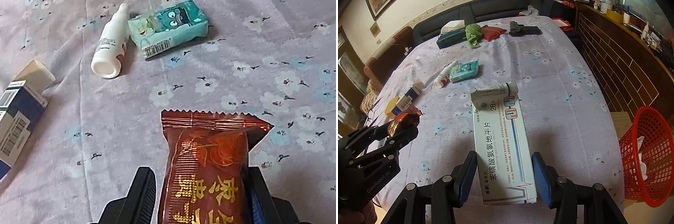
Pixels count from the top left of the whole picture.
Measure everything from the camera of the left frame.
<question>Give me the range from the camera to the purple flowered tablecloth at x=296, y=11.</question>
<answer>31.1 centimetres.</answer>
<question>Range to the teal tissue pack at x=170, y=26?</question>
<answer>29.1 centimetres.</answer>
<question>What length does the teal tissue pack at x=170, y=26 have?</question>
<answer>7.9 centimetres.</answer>
